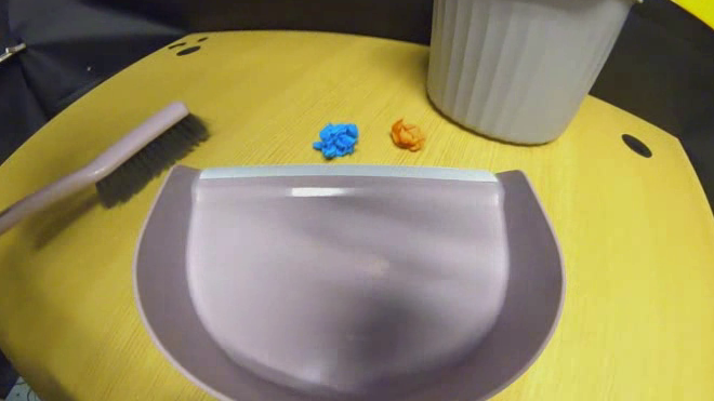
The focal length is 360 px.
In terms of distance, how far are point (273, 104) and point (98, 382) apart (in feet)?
1.343

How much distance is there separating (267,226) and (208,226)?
36 mm

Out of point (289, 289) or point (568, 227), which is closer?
point (289, 289)

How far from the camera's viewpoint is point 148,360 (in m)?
0.197

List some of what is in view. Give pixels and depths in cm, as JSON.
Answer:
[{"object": "blue scrap", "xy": [339, 138], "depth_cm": 34.7}, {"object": "orange scrap", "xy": [405, 135], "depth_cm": 35.5}, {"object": "dustpan", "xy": [346, 283], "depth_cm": 17.3}, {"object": "ribbed garbage bin", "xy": [518, 42], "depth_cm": 26.6}]

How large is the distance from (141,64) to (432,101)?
28.19 inches

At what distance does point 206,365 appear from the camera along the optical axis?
4.61 inches

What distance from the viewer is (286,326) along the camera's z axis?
0.158 m

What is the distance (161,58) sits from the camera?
67.1 centimetres

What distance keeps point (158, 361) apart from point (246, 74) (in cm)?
49.8

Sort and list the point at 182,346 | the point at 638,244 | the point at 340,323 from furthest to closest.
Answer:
the point at 638,244, the point at 340,323, the point at 182,346

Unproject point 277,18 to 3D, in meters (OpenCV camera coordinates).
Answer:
(-0.175, -0.482, 0.676)

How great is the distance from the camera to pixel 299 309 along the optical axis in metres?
0.164

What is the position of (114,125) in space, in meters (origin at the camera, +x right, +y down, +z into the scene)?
(-0.386, -0.159, 0.449)

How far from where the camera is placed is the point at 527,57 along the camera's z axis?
0.276 metres

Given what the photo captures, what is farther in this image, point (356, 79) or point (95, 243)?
point (356, 79)

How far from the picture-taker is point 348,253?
0.595 ft

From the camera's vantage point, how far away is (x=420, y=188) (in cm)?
19.7
